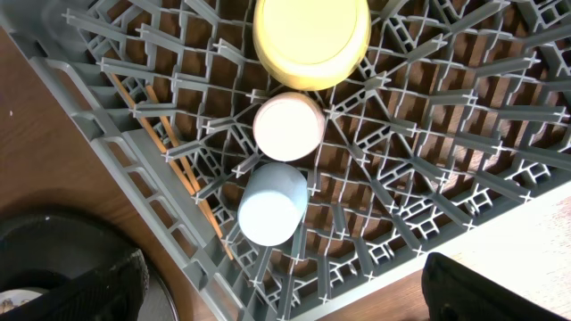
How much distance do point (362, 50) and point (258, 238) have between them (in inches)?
8.03

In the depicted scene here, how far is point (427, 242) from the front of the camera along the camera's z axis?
353 mm

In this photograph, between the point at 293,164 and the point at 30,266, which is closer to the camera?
the point at 293,164

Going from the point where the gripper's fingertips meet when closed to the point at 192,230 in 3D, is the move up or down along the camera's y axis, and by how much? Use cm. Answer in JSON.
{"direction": "down", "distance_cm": 4.8}

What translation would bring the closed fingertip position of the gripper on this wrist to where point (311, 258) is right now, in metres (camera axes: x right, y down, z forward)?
(0.038, 0.093, 0.281)

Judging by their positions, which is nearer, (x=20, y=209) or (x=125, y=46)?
(x=125, y=46)

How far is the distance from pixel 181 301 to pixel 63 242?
0.198m

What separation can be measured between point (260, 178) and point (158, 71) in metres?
0.201

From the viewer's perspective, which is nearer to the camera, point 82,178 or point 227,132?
point 227,132

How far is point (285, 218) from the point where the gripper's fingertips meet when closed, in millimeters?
176

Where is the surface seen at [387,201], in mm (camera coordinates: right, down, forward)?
(119, 48, 327)

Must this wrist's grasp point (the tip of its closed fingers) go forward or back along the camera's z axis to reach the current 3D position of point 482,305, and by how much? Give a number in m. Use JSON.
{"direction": "back", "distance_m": 0.028}

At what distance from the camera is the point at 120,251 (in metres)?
0.419

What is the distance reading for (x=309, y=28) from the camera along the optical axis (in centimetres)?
24.9

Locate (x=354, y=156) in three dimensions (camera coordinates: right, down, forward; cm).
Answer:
(8.2, -0.4, 33.0)

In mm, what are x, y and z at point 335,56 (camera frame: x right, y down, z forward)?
(46, -90, 252)

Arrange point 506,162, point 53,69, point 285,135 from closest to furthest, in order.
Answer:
point 285,135
point 53,69
point 506,162

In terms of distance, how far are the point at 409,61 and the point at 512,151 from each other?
156 millimetres

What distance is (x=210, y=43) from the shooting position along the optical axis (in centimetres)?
33.5

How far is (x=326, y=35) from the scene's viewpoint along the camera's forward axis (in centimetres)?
24.8

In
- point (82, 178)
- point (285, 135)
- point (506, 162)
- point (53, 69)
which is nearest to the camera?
point (285, 135)

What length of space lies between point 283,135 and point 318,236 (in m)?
0.182

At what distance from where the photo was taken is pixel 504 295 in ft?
0.212

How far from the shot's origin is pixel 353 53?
25.4 centimetres

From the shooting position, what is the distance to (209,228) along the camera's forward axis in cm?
36.9

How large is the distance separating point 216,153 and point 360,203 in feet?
0.633

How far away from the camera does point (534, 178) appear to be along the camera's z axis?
0.326 metres
